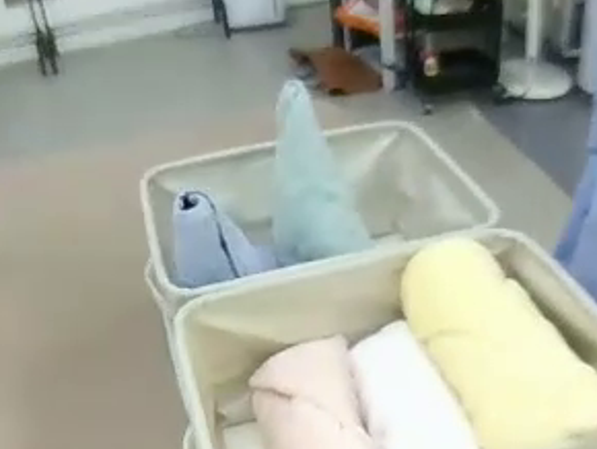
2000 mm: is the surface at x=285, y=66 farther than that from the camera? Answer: yep
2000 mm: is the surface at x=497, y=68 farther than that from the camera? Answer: yep
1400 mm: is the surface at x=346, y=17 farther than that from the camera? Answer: yep
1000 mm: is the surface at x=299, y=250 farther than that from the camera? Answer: nope
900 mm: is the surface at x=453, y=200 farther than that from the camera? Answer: nope
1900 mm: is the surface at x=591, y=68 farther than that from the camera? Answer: yep
